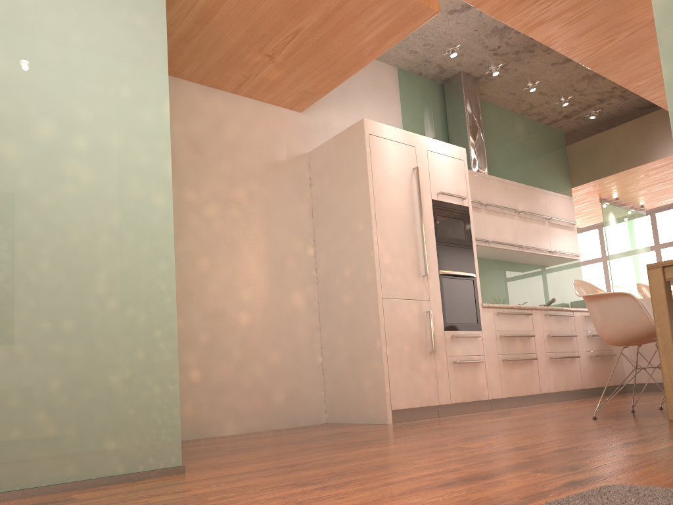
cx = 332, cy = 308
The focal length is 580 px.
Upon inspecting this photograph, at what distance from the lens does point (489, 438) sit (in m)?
2.73

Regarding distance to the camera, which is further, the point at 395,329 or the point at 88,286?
the point at 395,329

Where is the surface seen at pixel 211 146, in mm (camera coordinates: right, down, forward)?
(-910, -1223, 4367)

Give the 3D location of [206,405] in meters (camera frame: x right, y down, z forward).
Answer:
(-0.88, 0.67, 4.04)

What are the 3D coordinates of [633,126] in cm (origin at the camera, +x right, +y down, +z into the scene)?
(361, -218, 694)

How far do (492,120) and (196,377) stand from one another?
4.67 m

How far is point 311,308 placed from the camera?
4716 mm

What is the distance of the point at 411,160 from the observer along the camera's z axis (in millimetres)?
4638

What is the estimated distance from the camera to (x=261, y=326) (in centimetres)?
441

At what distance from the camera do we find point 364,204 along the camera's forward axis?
14.3ft

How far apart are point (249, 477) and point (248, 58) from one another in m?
3.14

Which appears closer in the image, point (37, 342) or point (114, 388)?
point (37, 342)

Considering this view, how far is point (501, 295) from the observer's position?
247 inches

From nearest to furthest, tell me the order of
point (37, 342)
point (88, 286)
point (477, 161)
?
point (37, 342), point (88, 286), point (477, 161)

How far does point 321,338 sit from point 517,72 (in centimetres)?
364

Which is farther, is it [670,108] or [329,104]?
[329,104]

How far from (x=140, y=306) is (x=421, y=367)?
2.58 meters

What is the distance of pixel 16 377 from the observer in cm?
195

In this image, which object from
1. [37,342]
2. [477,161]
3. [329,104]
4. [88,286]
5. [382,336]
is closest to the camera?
[37,342]

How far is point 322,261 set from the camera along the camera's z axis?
4.75 metres

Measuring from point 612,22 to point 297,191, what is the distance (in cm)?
266

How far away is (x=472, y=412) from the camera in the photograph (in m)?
4.67

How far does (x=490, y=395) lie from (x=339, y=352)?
134 cm
